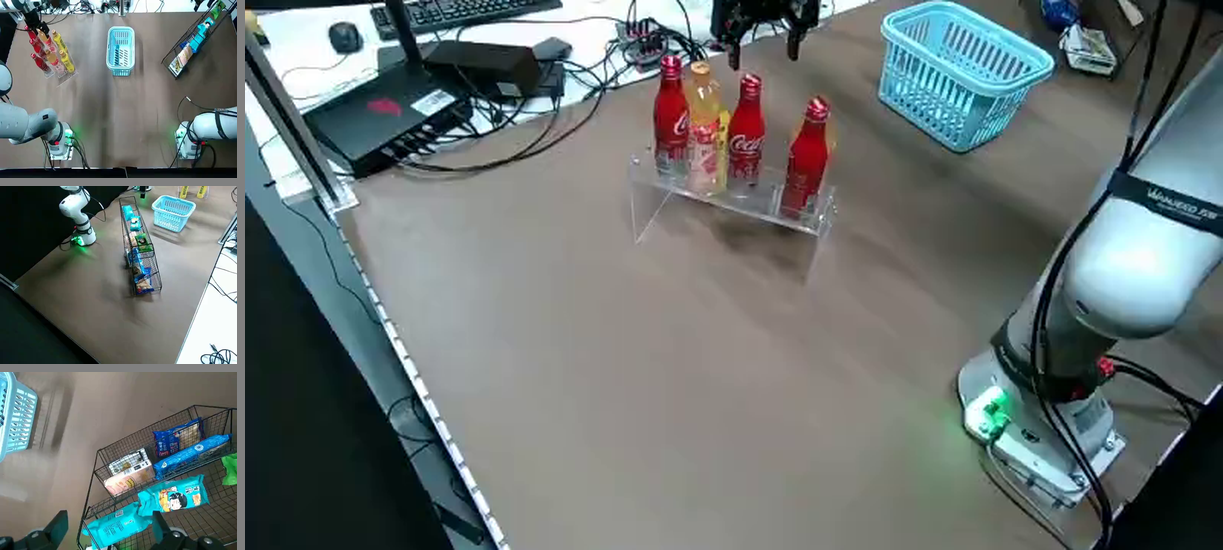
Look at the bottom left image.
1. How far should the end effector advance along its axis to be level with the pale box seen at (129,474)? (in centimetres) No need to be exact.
27 centimetres
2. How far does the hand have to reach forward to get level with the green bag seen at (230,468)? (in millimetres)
86 millimetres
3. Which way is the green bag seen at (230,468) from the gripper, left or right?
right
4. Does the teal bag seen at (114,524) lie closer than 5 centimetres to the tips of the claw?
no
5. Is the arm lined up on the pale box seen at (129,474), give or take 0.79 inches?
no
